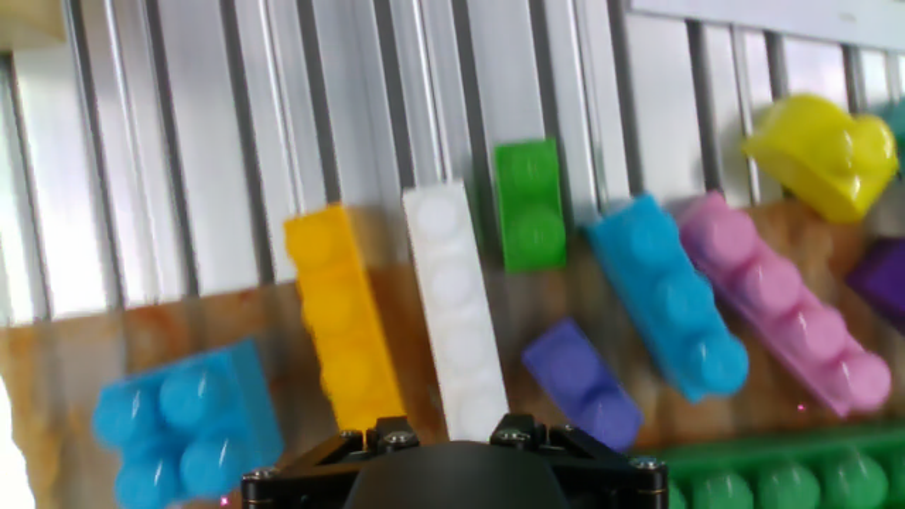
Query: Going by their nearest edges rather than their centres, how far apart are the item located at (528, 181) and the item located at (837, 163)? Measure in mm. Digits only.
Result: 98
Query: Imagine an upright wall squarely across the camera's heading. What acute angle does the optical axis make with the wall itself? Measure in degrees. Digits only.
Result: 1
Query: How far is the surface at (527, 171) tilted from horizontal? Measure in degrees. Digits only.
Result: 5
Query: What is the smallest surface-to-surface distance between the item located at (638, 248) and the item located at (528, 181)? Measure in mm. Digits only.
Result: 13
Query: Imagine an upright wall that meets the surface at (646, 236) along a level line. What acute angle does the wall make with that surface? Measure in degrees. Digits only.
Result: 79
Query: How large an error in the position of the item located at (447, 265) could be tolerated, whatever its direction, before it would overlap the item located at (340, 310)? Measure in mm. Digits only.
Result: 21
